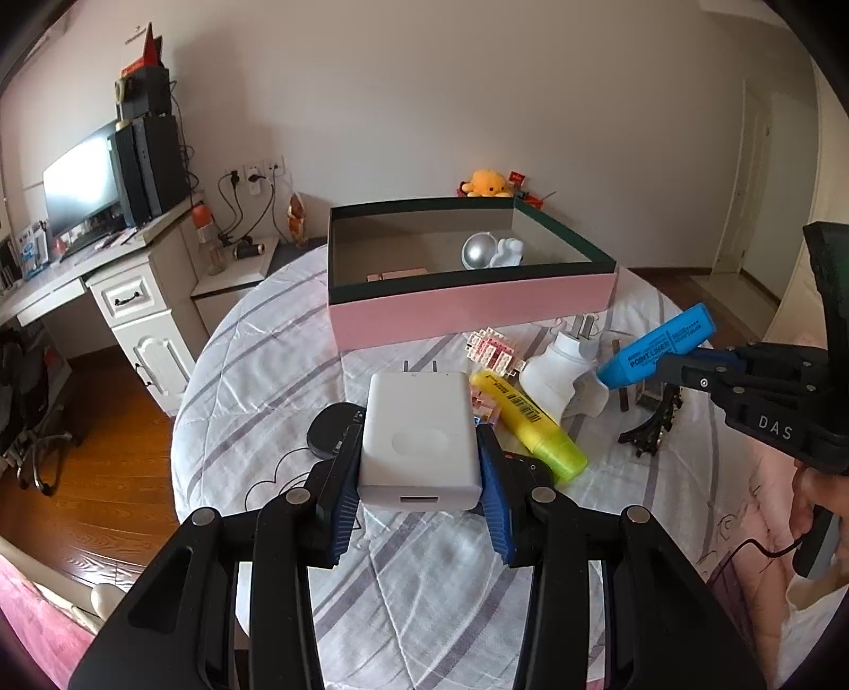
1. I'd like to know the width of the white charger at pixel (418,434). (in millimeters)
about 37 millimeters
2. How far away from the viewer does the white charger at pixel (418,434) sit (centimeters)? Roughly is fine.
about 10 centimeters
